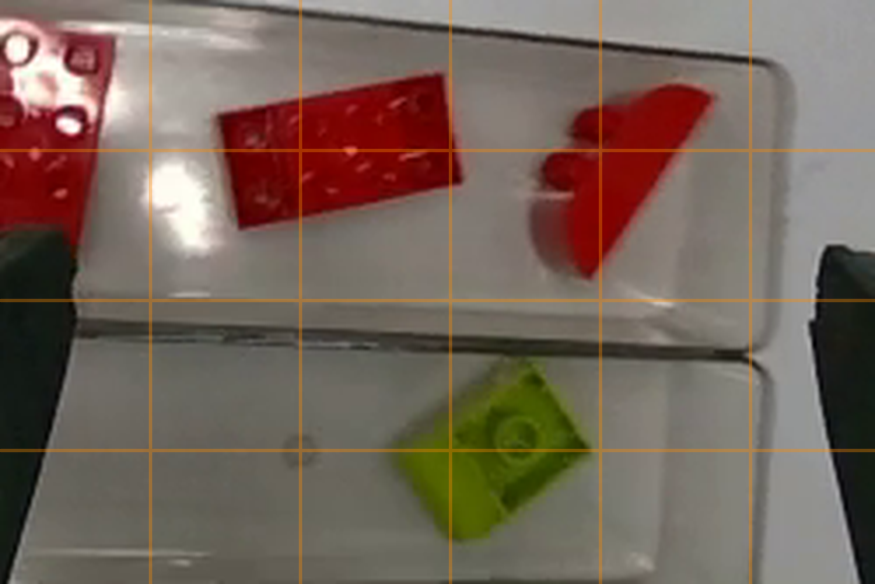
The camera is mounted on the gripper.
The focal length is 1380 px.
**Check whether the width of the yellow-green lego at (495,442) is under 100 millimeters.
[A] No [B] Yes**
[B] Yes

